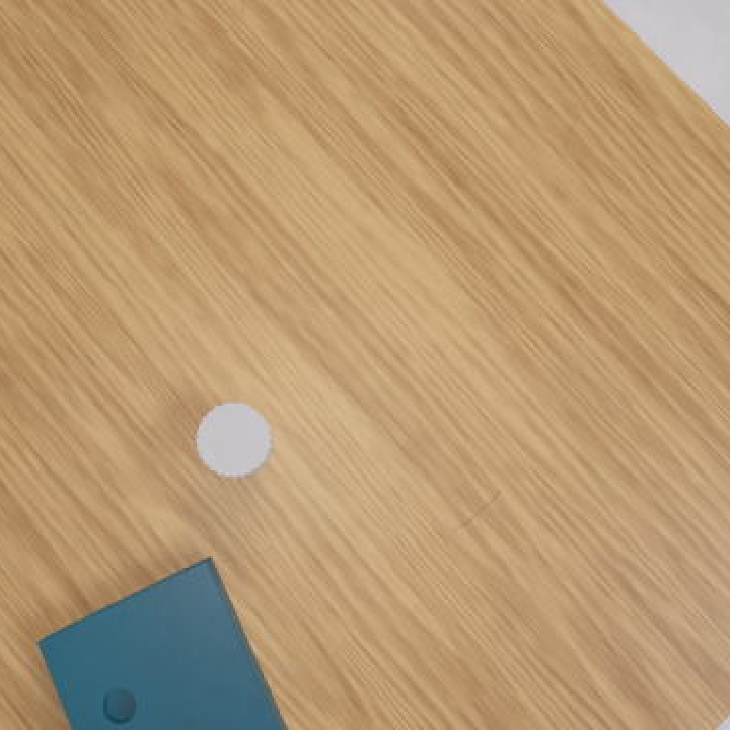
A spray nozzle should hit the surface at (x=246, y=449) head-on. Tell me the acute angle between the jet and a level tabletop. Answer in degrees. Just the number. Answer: 90
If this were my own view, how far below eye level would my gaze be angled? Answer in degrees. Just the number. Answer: 80
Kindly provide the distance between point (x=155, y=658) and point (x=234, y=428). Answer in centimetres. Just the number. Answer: 9
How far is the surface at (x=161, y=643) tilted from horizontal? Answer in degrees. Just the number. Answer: 0
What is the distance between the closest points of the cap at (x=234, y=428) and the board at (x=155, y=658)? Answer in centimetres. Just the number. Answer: 3
